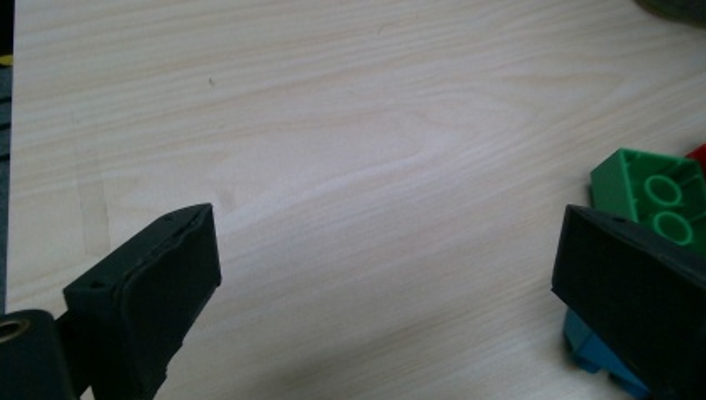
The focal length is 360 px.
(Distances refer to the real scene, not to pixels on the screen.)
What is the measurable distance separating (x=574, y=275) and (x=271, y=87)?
6.07 inches

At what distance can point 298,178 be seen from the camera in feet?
0.524

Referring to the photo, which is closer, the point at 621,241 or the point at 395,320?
the point at 621,241

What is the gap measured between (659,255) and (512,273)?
8.1 centimetres

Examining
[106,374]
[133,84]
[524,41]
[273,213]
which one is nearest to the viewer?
[106,374]

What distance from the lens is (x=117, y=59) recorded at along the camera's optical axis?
18.8 cm

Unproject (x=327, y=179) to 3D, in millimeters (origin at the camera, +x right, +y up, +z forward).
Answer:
(-11, 9, 160)

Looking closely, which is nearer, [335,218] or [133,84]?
[335,218]

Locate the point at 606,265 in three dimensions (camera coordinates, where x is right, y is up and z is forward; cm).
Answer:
(5.4, -1.4, 7.6)

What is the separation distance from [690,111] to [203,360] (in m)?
0.258

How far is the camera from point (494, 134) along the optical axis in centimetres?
17.6

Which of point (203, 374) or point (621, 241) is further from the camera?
point (203, 374)

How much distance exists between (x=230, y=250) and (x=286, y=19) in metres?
0.139

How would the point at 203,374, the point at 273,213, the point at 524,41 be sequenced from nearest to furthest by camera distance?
the point at 203,374, the point at 273,213, the point at 524,41

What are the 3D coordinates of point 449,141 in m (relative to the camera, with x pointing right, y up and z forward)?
(0.046, 0.028, 0.172)

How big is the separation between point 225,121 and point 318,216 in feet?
0.221

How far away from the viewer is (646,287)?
0.067m

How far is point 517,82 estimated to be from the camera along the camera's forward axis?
192 mm

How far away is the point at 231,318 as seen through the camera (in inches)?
5.19

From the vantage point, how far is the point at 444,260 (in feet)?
0.477

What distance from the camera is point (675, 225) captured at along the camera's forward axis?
13.2 cm

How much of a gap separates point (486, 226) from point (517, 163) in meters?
0.038

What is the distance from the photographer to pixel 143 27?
0.652ft
